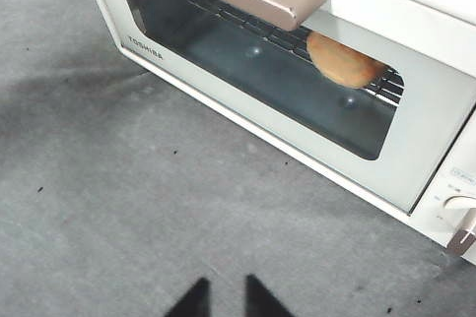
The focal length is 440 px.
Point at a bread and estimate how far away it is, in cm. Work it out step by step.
Position in the image: (350, 68)
Edges: (306, 48), (372, 79)
Span in the image = √((372 − 306)² + (79 − 48)²) = 73 px
Physical span ≈ 4.5 cm
Distance = focal length × physical span ÷ span in the image = 440 × 4.5 ÷ 73 = 27.1 cm
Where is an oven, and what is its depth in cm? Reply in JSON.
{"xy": [425, 154], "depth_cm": 24.8}
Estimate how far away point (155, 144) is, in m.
0.40
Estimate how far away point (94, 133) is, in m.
0.42
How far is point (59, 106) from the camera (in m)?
0.44
